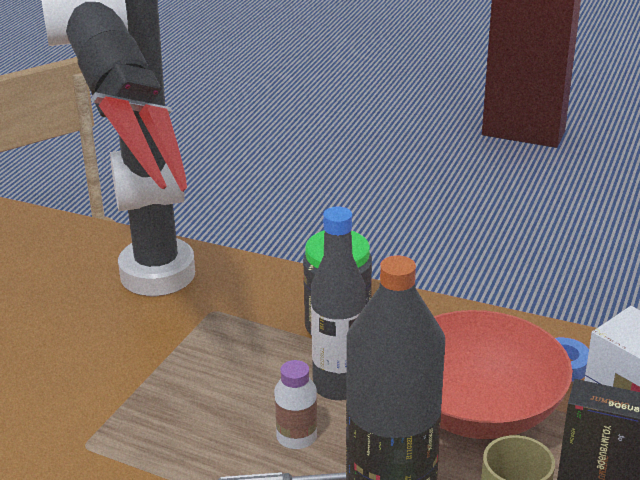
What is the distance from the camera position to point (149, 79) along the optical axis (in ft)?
3.568

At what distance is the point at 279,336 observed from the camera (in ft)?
4.488

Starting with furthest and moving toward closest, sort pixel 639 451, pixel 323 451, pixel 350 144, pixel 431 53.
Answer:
1. pixel 431 53
2. pixel 350 144
3. pixel 323 451
4. pixel 639 451

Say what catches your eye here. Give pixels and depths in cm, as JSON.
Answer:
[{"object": "bowl", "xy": [499, 374], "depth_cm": 128.8}]

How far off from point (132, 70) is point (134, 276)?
0.412m

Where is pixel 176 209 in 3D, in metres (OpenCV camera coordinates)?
(-0.447, -0.095, 3.460)

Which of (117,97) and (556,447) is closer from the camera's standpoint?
(117,97)

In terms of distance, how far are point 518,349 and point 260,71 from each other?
10.410 feet

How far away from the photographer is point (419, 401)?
38.29 inches

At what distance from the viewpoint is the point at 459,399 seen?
1259 mm

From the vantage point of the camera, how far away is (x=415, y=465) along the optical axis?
3.325 ft

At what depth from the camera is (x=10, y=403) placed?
50.00 inches

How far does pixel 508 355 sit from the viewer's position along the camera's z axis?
4.239 feet

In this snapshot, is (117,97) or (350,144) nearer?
(117,97)

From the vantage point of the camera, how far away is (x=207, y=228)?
3.364 m

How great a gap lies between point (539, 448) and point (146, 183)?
58.7 cm

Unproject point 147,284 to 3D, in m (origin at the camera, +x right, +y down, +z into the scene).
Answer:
(-0.222, 0.057, 1.429)

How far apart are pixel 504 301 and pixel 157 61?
6.341ft
